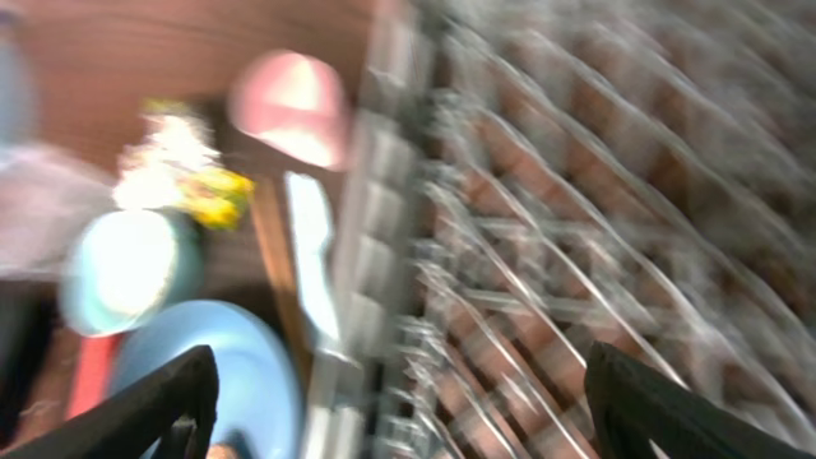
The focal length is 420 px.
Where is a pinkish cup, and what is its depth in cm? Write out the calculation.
Position in the image: (287, 102)
Edges: (278, 149), (321, 61)
Span in the image = √((321 − 278)² + (149 − 61)²) = 98 px
Actual span ≈ 8.0 cm
Depth = focal length × actual span ÷ span in the image = 420 × 8.0 ÷ 98 = 34.3 cm
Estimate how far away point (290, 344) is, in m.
0.36
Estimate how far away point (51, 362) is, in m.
0.46
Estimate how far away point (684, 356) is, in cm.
26.0
